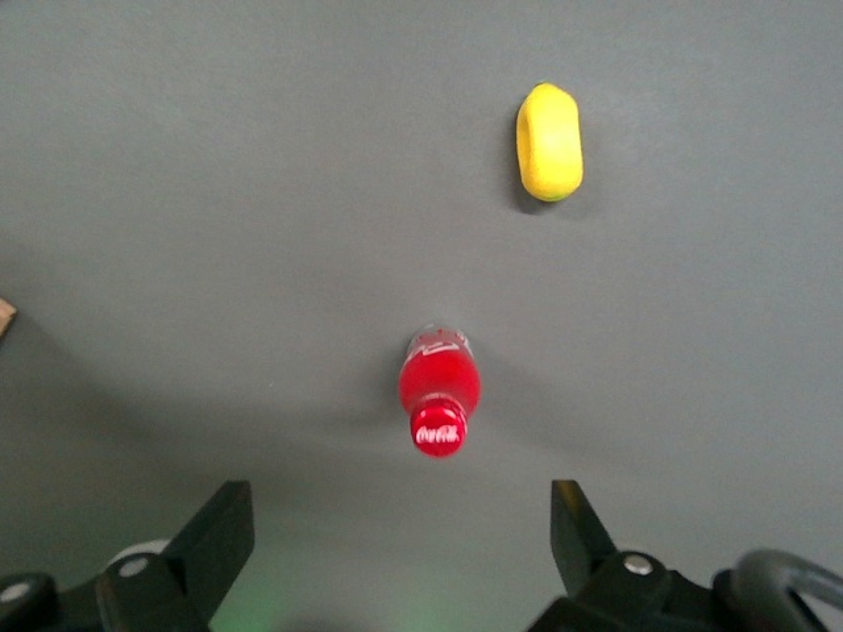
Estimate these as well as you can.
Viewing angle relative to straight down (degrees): 8°
